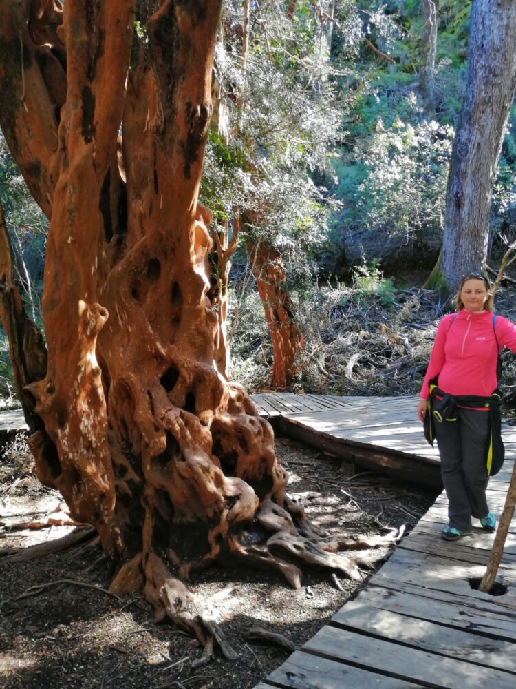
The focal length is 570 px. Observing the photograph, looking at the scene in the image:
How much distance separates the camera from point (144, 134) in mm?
3656

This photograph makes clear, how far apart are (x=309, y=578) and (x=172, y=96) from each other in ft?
10.0

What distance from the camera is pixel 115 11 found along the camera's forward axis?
109 inches

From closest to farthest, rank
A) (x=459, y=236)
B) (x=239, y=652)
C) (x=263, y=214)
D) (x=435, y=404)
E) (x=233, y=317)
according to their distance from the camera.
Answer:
(x=239, y=652) → (x=435, y=404) → (x=263, y=214) → (x=233, y=317) → (x=459, y=236)

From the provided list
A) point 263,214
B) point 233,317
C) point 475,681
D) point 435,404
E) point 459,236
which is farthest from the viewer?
point 459,236

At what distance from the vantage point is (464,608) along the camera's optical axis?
9.01ft

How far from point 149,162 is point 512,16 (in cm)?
1128

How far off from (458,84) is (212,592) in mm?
18929

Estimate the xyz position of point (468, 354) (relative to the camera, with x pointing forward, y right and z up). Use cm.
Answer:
(339, 125, -6)

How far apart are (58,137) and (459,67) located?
19.6 metres

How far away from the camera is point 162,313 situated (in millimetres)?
3879

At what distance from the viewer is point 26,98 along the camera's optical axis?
3439mm

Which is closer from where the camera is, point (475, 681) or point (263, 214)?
point (475, 681)

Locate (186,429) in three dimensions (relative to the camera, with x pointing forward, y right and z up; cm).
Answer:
(370, -47, -55)

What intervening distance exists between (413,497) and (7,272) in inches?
167

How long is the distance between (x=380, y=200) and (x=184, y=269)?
12.6 metres

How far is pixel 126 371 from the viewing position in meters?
3.67

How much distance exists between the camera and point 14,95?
11.2 ft

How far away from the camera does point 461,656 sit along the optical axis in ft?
7.68

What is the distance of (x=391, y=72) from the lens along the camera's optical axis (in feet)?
64.4

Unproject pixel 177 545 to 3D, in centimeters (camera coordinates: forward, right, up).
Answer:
(368, -52, -130)

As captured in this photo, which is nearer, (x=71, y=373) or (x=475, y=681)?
(x=475, y=681)

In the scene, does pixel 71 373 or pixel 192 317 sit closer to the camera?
pixel 71 373
